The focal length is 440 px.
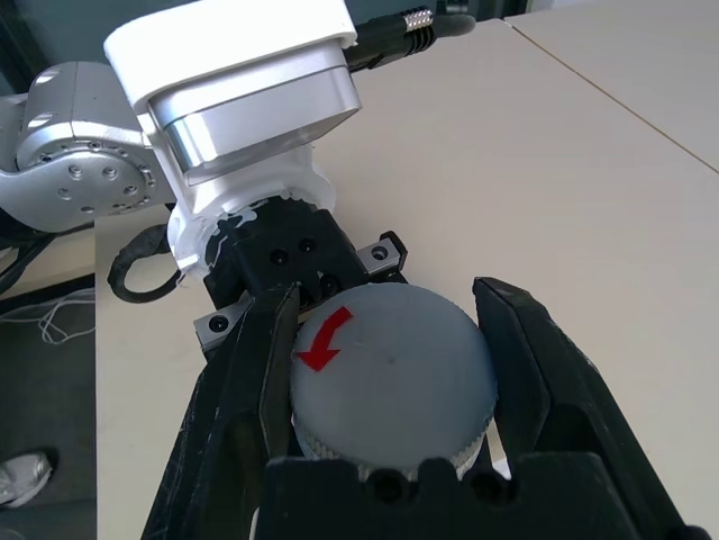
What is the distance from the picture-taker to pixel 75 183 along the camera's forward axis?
187 mm

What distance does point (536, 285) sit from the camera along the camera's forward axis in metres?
0.37

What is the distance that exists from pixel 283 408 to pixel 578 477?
0.06 metres

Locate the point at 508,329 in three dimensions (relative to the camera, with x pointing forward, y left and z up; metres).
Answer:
(0.100, -0.035, -0.014)

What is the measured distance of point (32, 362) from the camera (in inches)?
47.07

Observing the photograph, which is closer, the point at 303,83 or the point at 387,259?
the point at 303,83

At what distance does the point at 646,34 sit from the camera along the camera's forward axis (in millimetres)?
699

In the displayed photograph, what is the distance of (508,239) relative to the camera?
41.0 cm

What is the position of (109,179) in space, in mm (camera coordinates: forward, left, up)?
(191, 105, 39)

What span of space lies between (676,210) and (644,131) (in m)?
0.14

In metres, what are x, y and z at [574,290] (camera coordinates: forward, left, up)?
(0.368, -0.186, -0.018)

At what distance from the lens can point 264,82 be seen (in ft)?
0.34

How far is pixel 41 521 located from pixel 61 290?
3.766 ft

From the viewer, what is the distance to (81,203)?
19.7 cm

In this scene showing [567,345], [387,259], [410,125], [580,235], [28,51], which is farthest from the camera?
[28,51]

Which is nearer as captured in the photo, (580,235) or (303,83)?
(303,83)

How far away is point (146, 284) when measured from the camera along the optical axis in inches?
15.04

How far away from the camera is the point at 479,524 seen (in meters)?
0.06

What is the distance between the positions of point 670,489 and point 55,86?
38.9 cm

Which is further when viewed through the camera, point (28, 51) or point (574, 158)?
point (28, 51)

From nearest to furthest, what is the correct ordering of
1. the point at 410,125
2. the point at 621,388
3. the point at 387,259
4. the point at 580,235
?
the point at 387,259 < the point at 621,388 < the point at 580,235 < the point at 410,125

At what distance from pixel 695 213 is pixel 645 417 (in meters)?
0.24

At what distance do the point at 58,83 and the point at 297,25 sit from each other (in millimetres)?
141
